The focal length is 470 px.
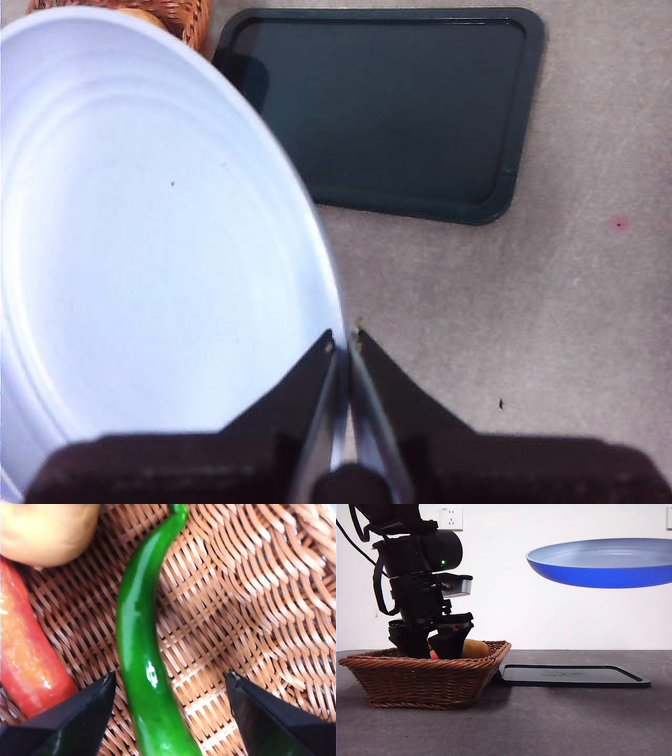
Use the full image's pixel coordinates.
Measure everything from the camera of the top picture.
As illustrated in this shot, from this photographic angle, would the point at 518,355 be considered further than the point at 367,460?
Yes

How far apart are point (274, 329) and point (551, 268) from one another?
8.20 inches

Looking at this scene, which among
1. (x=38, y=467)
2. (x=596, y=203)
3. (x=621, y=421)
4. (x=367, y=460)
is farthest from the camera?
(x=596, y=203)

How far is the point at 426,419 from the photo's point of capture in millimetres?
84

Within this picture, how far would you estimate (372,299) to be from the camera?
0.331 meters

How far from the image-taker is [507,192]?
0.314 metres

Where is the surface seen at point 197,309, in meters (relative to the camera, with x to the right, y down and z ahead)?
(-0.054, 0.022, 0.175)

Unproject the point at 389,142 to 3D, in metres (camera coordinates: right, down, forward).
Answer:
(0.034, -0.080, 0.350)

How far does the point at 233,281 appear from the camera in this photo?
0.166 metres

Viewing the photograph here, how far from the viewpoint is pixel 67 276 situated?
194mm

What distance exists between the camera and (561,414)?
28.1 cm

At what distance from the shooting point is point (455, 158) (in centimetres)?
33.2

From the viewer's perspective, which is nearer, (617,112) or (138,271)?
(138,271)

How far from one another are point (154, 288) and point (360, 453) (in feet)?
0.356

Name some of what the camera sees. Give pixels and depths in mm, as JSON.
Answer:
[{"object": "blue plate", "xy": [148, 242], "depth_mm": 176}, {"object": "black tray", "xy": [388, 105], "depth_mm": 357}]

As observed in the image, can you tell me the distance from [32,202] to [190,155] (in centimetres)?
8.0

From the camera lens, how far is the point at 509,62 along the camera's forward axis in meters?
0.336

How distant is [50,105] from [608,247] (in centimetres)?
29.9
